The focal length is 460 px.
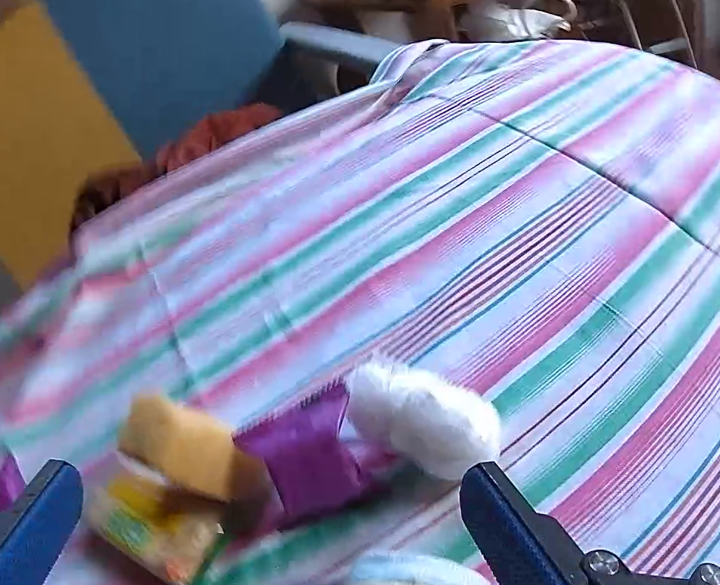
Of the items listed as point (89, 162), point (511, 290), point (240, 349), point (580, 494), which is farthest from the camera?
point (89, 162)

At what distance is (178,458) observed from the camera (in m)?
0.167

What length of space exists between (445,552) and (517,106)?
14.75 inches

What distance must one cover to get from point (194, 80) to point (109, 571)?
0.822m

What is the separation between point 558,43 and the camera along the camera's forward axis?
47.4 centimetres

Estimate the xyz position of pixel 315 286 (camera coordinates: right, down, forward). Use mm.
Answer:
(-30, -4, 304)

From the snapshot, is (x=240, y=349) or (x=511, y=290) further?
(x=240, y=349)

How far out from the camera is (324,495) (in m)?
0.185

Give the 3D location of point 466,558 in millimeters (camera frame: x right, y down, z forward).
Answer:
(51, 112, 168)

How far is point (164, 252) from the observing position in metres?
0.385

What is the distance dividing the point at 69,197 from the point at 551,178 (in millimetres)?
837

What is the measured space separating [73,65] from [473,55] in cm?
69.8

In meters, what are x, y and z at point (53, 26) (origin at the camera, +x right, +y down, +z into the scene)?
(-0.544, -0.535, 0.611)

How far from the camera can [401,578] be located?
0.136 m

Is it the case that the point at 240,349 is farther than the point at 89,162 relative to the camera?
No

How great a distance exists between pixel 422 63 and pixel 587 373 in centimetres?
45.8

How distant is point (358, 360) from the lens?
0.256m

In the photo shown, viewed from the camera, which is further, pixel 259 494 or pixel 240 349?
pixel 240 349

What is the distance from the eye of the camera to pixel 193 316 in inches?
12.50

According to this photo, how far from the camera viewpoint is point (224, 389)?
0.267m

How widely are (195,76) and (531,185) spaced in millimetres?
703

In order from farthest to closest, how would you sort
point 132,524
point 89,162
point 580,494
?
point 89,162, point 132,524, point 580,494

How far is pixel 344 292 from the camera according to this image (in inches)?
11.59
